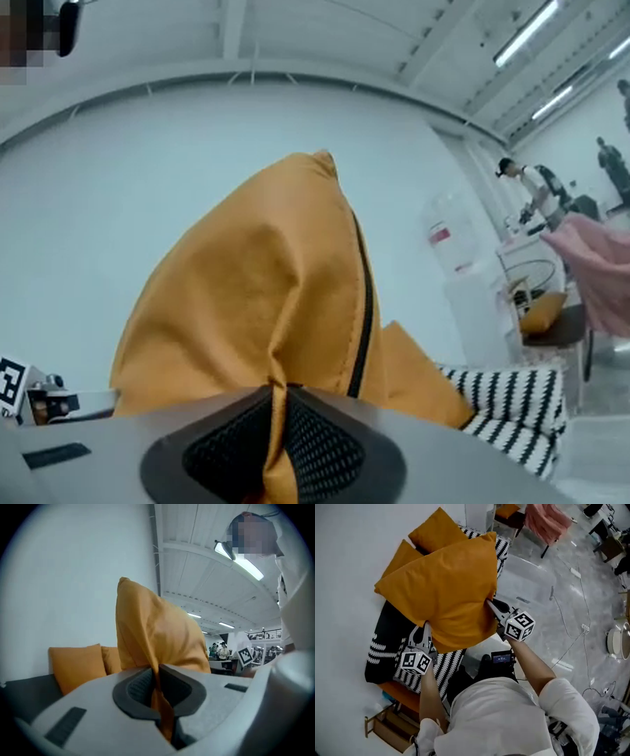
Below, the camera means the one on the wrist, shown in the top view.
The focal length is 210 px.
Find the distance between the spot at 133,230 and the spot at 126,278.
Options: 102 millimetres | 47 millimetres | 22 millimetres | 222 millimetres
222 millimetres
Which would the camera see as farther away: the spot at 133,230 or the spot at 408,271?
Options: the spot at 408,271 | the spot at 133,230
the spot at 408,271
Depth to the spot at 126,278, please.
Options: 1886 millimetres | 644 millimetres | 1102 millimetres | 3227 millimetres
644 millimetres
